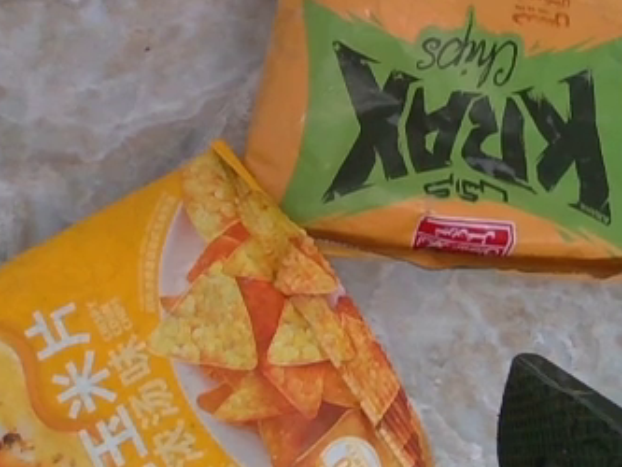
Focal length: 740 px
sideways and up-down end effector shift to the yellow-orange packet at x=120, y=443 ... left: 1.1 inches, then down: 4.1 inches
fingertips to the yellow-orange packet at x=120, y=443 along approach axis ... 3.2 inches
